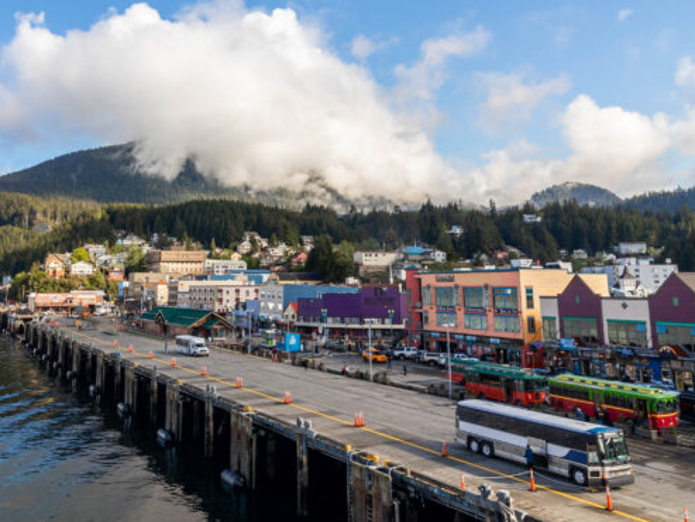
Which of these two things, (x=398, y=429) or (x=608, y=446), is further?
(x=398, y=429)

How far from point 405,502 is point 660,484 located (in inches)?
409

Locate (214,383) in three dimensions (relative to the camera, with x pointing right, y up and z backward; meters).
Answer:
(-11.77, -10.40, -53.56)

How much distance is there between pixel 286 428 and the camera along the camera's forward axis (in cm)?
3640

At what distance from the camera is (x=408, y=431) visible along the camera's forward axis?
1463 inches

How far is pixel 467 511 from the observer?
25.0 metres

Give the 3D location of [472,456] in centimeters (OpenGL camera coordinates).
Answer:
(556, -923, -3245)

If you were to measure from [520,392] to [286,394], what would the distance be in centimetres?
1611

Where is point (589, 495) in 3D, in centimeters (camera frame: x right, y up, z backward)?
(895, -894, -2713)

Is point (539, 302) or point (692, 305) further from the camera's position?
point (539, 302)

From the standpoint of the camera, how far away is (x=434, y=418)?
1628 inches

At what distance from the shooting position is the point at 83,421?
5611 centimetres

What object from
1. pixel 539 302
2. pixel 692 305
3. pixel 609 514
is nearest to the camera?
pixel 609 514

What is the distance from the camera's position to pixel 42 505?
110 feet

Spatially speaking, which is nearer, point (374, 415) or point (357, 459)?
point (357, 459)

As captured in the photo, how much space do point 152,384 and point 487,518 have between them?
127ft

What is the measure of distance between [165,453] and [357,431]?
18.5m

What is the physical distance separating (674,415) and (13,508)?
36697mm

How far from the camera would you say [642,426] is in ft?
129

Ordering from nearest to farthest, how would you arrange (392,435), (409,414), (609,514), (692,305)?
(609,514), (392,435), (409,414), (692,305)

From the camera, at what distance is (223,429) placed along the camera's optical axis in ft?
157

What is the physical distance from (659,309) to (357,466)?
43373 mm

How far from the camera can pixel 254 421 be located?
3952 centimetres
